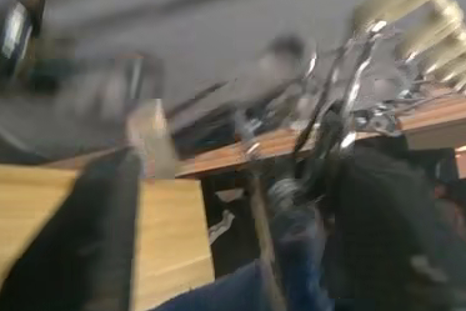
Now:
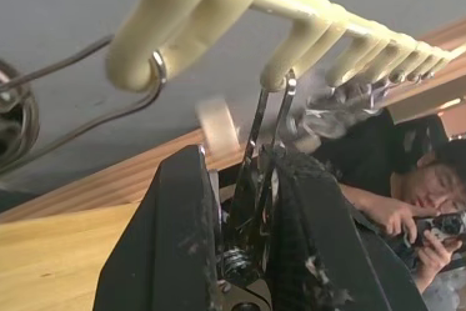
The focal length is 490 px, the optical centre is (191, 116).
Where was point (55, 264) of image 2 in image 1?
hidden
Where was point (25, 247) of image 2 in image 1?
hidden
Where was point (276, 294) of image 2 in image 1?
on the gripper
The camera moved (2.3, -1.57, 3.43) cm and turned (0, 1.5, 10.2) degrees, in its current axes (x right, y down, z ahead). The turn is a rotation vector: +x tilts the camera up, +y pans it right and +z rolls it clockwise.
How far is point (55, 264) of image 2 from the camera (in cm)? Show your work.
Match in image 1: hidden, so can't triangulate
Depth by eye: about 36.4 cm
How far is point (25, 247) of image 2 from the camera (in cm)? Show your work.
Match in image 1: hidden, so can't triangulate
Depth by eye: about 34.6 cm
